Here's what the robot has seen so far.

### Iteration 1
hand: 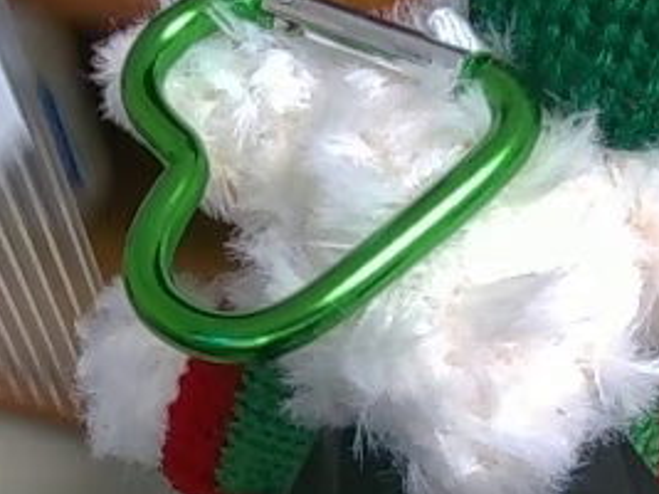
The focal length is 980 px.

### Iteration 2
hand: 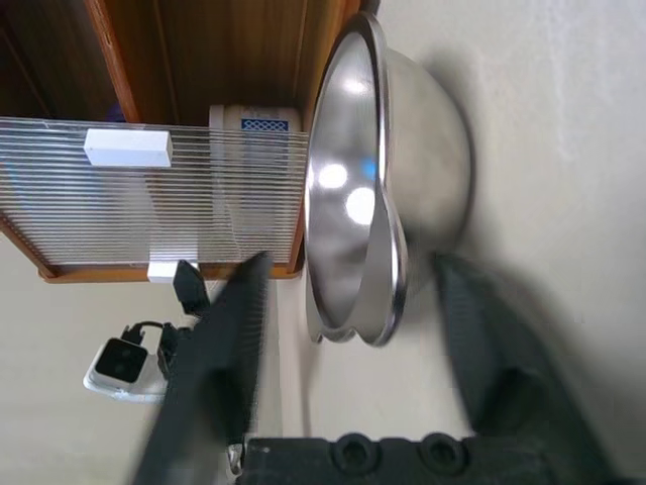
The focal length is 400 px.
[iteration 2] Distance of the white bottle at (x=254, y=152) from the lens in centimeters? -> roughly 33.3 centimetres
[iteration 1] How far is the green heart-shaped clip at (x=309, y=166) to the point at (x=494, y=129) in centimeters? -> roughly 1.7 centimetres
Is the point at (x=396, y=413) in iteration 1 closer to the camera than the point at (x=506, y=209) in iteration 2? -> yes
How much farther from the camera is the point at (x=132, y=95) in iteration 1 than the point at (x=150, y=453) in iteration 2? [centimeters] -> 3.4 centimetres
